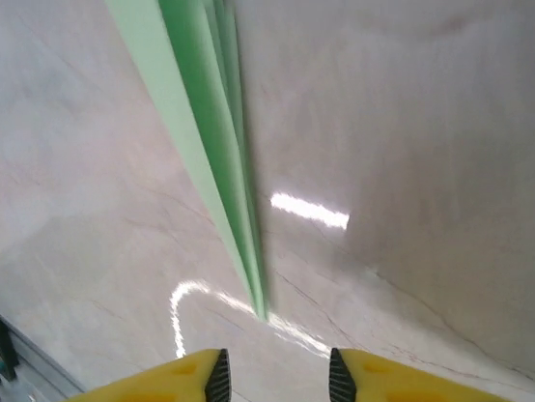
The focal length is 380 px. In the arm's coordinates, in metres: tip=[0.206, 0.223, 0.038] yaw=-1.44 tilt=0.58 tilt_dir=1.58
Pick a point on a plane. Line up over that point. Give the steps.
Plane: pixel (211, 136)
Going straight down, the gripper lands at: (331, 308)
Gap right in the picture ~ -0.039 m
Gap up in the picture ~ 0.049 m
Picture right, in the arm's axes = (cos(yaw), sin(yaw)) = (cos(-1.44), sin(-1.44)) = (0.130, -0.991)
Picture up, in the arm's axes = (-sin(yaw), cos(yaw)) = (0.991, 0.130)
Move = gap right * picture right + gap up * picture up = -0.039 * (0.130, -0.991) + 0.049 * (0.991, 0.130) = (0.043, 0.045) m
New position = tip + move = (0.206, 0.223) + (0.043, 0.045) = (0.249, 0.268) m
Length of the move = sqrt(0.043**2 + 0.045**2) = 0.062 m
Lined up to begin with (within 0.02 m)? 0.062 >= 0.02, so no
